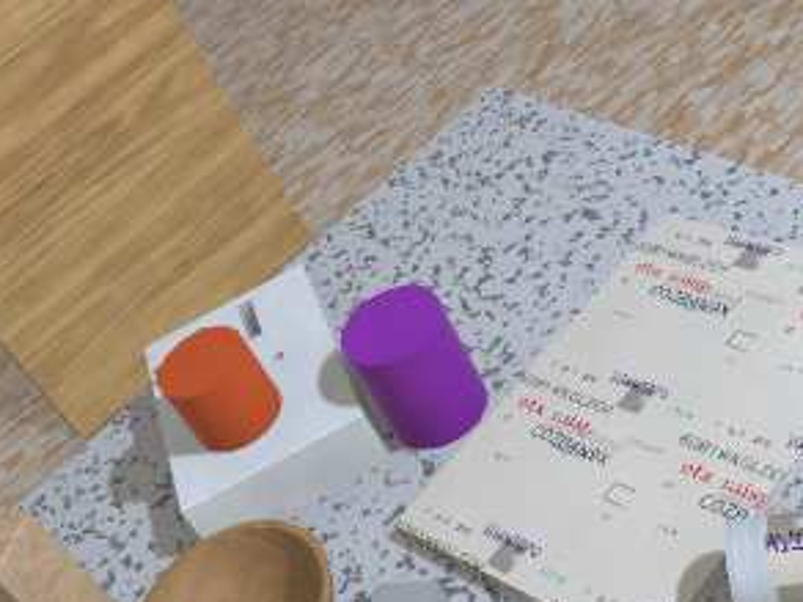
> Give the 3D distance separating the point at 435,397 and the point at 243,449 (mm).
97
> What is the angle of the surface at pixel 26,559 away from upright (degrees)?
0
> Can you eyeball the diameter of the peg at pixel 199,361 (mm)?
45
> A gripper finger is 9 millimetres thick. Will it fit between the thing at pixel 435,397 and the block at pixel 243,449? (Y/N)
N.
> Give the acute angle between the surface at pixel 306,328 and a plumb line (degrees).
89
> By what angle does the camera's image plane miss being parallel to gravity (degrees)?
37
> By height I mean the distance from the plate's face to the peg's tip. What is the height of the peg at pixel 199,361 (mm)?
40
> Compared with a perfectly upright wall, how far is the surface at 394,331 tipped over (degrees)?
90
